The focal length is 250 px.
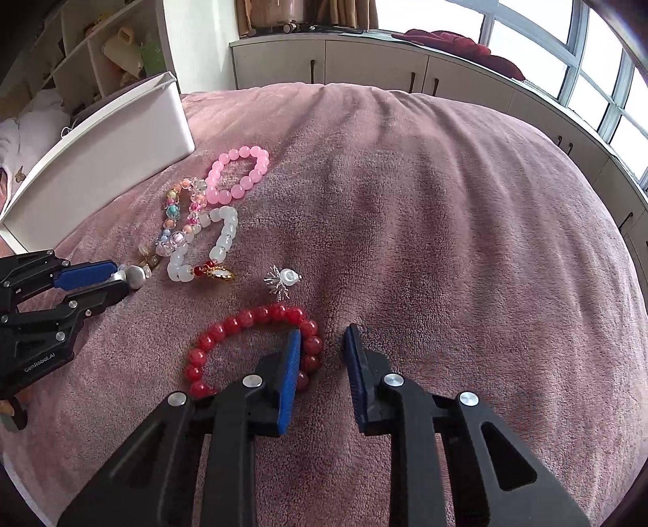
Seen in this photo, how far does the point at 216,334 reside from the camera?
0.415 ft

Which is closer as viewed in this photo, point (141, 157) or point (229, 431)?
point (229, 431)

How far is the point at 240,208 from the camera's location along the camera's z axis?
7.08 inches

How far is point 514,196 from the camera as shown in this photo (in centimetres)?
16.7

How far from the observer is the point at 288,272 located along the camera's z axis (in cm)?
13.8

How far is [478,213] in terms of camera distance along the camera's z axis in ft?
0.52

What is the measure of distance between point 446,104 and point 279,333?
40.6 centimetres

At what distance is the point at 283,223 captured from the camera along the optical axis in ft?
0.53

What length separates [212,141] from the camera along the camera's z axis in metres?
0.24

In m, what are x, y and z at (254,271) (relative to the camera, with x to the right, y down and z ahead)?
(-0.042, 0.001, 0.146)

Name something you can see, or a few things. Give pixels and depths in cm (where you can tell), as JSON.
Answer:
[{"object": "red bead bracelet", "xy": [243, 320]}, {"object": "small silver charm", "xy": [281, 279], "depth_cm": 13.7}]

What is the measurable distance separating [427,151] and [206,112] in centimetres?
33.5

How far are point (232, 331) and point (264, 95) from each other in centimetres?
37.1

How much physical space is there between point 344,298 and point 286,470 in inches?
3.64

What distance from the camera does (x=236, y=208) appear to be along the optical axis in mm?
181

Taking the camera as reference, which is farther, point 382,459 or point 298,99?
point 298,99

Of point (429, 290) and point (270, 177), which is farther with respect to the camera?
point (270, 177)

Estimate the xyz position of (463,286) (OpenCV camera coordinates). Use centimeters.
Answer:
(8.2, 1.0, 12.9)
